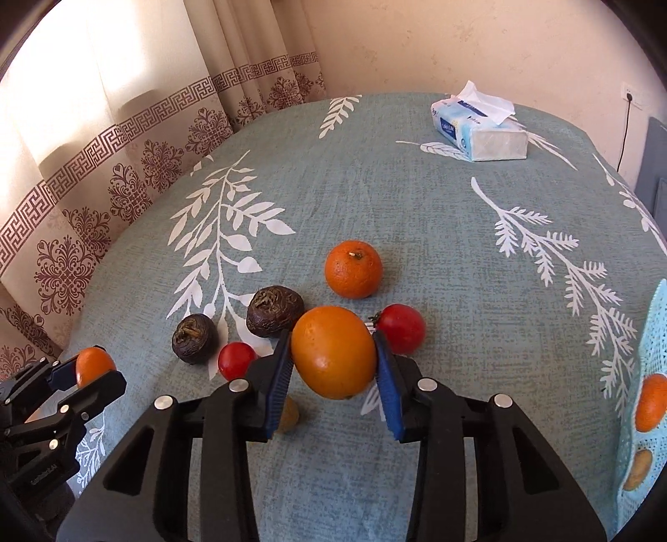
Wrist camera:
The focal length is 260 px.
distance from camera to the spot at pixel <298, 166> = 31.9 centimeters.
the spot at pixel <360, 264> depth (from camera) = 15.9 centimeters.
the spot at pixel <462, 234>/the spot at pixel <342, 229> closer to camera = The spot at pixel <462, 234>.
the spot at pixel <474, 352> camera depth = 13.1 centimeters.
